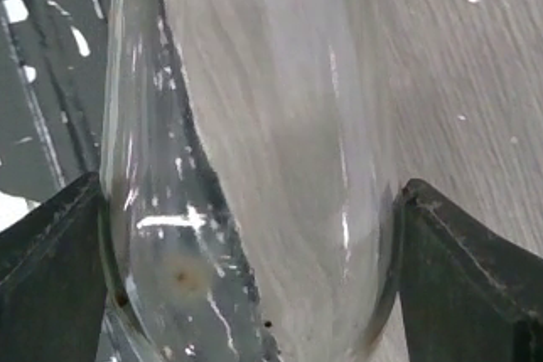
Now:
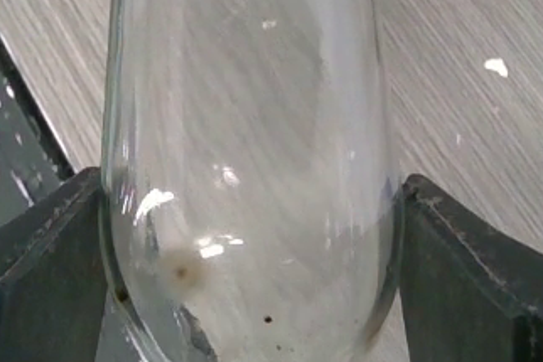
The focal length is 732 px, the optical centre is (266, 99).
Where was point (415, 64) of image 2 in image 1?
out of view
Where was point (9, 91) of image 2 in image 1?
out of view
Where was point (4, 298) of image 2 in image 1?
on the gripper
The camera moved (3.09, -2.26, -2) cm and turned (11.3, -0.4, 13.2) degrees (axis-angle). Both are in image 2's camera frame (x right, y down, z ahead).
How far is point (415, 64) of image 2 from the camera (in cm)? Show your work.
Same point in image 1: out of view, so can't triangulate
Depth: about 33.4 cm
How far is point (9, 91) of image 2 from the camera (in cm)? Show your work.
Same point in image 1: out of view, so can't triangulate
Depth: about 35.8 cm
